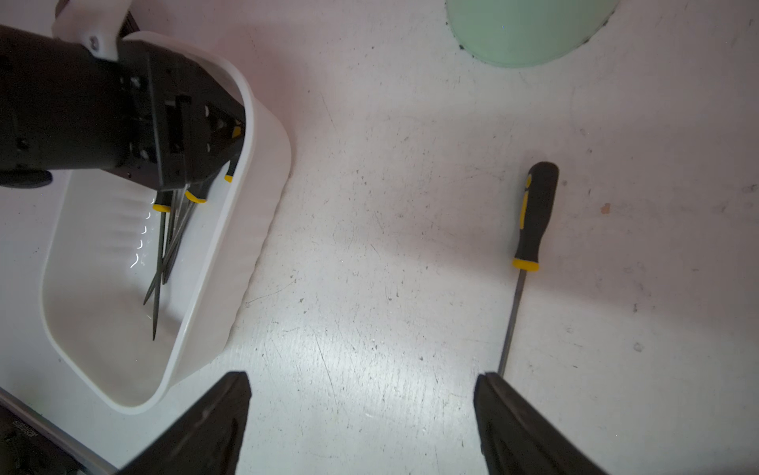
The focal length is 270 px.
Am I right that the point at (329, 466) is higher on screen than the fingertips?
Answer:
No
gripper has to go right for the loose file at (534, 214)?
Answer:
Yes
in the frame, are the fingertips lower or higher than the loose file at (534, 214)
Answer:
Lower
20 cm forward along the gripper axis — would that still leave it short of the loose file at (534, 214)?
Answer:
No
